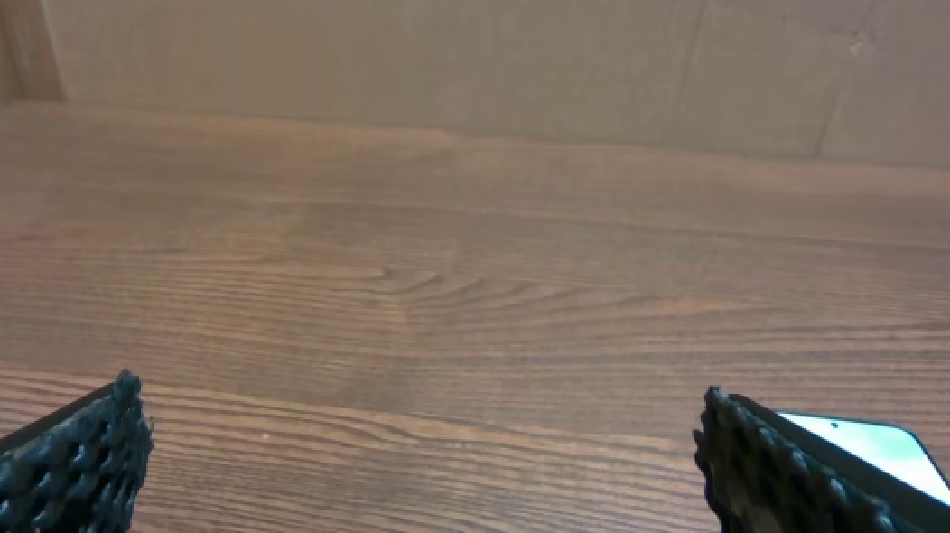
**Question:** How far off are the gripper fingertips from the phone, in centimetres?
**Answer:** 29.8

